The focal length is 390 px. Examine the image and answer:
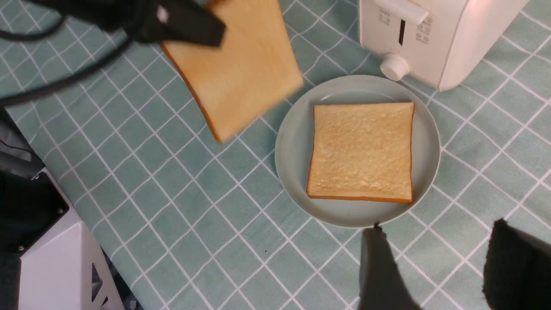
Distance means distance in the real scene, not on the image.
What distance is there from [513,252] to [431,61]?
0.35 meters

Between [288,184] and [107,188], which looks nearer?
[288,184]

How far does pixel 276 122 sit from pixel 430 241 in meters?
0.23

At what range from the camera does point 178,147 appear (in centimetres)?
53.1

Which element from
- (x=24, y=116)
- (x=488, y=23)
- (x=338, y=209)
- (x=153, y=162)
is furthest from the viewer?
(x=24, y=116)

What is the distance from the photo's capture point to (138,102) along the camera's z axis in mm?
577

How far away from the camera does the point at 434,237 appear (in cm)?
41.7

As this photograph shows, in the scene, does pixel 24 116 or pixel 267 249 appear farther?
pixel 24 116

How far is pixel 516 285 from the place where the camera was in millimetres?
94

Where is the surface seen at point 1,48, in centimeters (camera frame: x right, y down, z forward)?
(-49.9, -20.3, 69.1)

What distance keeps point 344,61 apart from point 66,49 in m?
0.46

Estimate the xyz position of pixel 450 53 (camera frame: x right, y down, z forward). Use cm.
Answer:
(16.0, -10.4, 37.6)

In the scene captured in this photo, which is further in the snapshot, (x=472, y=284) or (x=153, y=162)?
(x=153, y=162)

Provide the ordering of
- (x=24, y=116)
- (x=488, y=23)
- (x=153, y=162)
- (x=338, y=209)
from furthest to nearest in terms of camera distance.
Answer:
1. (x=24, y=116)
2. (x=153, y=162)
3. (x=338, y=209)
4. (x=488, y=23)

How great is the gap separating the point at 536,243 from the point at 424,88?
40.9cm

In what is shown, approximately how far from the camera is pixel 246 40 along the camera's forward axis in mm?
297

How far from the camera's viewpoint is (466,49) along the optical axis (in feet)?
1.23

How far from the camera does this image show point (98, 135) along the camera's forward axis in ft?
1.87

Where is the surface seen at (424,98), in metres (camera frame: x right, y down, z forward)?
(0.169, -0.076, 0.469)

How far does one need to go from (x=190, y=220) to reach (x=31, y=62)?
42.6 cm

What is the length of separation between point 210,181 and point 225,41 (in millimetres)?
237

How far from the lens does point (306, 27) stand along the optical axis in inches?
21.77

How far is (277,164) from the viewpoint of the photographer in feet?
1.53
